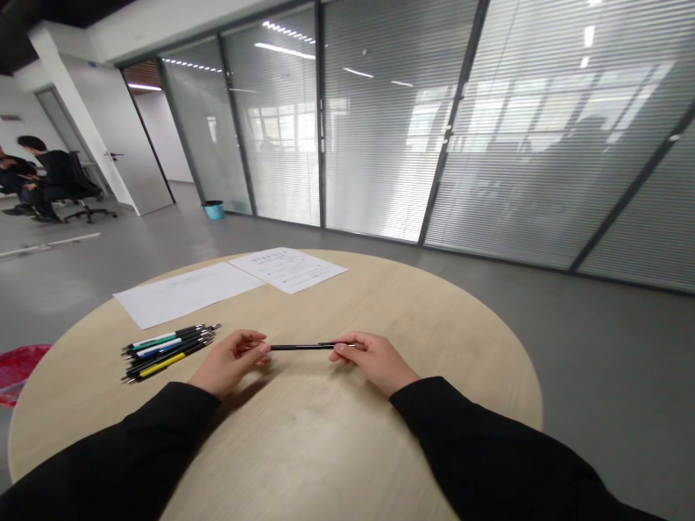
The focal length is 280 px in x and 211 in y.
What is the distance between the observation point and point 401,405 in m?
0.342

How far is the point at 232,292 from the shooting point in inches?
25.12

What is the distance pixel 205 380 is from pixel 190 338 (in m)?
0.182

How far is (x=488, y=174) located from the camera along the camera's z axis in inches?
196.17

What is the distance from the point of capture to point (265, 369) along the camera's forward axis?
415 millimetres

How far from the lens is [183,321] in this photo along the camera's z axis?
52.2 cm

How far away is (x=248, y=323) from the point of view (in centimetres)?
53.0

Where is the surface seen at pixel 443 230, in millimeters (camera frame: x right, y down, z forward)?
(930, -389, 3001)

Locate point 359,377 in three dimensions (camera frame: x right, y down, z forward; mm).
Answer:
(18, 240, 417)

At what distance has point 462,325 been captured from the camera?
0.563 meters

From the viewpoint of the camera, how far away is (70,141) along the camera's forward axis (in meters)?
5.740

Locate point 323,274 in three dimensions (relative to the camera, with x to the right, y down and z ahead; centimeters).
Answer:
(-6.7, 4.9, 75.0)

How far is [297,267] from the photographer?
2.571 feet

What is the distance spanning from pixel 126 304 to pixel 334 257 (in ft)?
1.856
